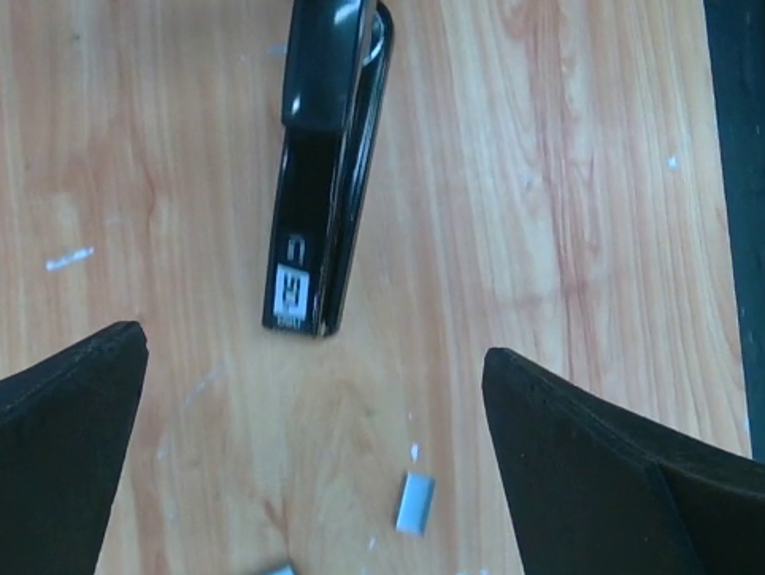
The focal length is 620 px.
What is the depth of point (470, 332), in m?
0.27
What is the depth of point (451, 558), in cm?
27.4
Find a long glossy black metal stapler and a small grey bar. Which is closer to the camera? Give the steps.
Long glossy black metal stapler: pixel (343, 26), depth ~ 22.0 cm
Small grey bar: pixel (419, 486), depth ~ 27.5 cm
Depths: 22.0 < 27.5
Closer to the camera: long glossy black metal stapler
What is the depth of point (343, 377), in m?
0.28
